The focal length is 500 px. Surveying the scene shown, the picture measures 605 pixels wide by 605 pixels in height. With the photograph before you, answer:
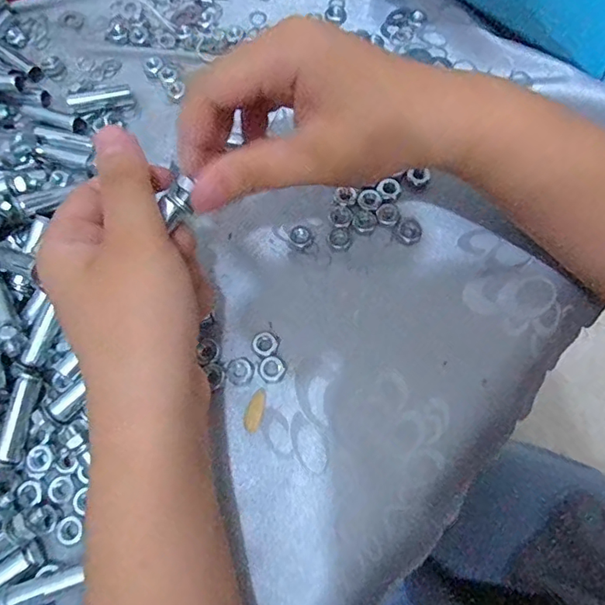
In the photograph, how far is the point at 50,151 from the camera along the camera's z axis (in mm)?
309

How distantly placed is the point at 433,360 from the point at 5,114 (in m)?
0.302

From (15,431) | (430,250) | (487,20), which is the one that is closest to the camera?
(15,431)

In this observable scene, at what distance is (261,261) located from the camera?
0.283 meters

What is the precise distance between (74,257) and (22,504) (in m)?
0.132

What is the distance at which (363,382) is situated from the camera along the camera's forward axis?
0.255 meters

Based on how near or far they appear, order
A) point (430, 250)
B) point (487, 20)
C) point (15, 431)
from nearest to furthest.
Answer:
point (15, 431) < point (430, 250) < point (487, 20)

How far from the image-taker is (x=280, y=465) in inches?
9.65

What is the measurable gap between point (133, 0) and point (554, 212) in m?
0.316

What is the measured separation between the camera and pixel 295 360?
263 millimetres

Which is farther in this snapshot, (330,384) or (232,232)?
(232,232)

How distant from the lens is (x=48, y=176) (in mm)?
304

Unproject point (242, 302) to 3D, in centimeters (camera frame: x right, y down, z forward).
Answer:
(-3.3, 0.0, 27.6)

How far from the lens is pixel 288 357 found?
26.3 cm

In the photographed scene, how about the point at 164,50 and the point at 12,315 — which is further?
the point at 164,50

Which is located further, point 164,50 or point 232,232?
point 164,50

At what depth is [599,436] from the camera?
962mm

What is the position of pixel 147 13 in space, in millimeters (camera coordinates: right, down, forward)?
(-108, -201, 350)

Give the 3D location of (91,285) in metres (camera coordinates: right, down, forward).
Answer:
(-0.075, -0.006, 0.179)

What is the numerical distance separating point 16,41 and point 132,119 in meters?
0.109

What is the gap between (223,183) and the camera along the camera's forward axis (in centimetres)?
19.8

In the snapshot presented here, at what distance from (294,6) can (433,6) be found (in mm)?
94

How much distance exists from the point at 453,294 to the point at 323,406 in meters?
0.092
